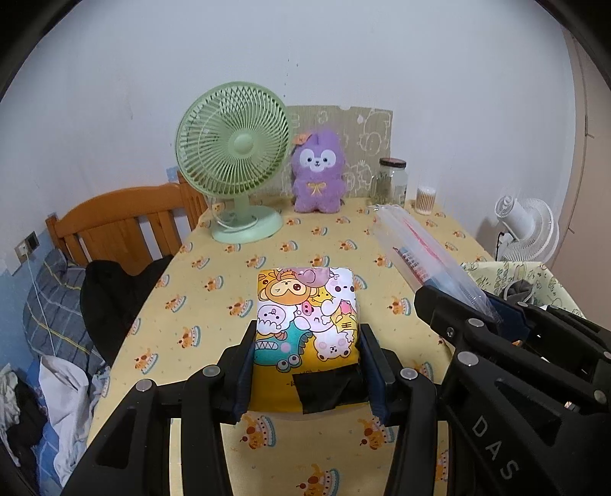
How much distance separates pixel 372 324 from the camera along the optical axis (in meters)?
0.300

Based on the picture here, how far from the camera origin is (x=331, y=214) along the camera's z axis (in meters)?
0.586

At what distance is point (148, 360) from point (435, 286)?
333mm

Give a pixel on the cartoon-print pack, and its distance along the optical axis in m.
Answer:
(306, 317), 0.106 m

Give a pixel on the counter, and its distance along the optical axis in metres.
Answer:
[214,294], 0.355 metres

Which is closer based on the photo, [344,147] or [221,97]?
[221,97]

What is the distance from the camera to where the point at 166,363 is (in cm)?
24.6

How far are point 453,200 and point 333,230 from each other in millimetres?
509

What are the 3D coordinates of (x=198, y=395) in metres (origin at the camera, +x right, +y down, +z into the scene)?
(-0.035, 0.041, 0.061)

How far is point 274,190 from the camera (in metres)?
0.665

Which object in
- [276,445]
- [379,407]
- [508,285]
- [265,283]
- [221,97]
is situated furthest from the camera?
[221,97]

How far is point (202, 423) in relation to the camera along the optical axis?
0.050 m

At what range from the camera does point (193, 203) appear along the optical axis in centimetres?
63.3

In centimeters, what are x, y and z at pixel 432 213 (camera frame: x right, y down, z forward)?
(35.5, -15.1, 59.6)

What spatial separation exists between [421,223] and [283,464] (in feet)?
1.892

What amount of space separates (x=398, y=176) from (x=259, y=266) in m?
0.409

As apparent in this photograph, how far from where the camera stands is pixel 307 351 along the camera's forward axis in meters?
0.096

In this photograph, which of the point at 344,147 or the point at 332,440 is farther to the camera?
the point at 344,147

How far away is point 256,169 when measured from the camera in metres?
0.386
